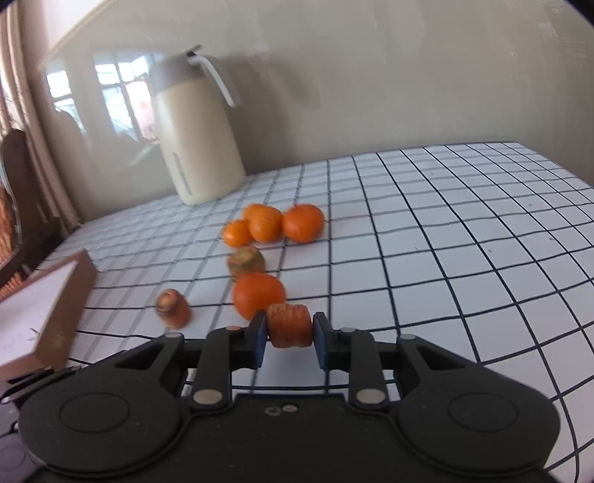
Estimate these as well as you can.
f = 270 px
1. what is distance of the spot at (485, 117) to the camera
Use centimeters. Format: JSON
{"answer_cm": 41.7}
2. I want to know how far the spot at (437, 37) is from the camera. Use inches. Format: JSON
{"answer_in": 13.9}
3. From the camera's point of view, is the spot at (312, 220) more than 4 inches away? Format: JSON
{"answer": true}
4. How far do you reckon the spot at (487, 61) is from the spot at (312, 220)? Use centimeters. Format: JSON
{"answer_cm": 52.3}
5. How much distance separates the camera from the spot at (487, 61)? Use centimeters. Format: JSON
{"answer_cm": 34.9}
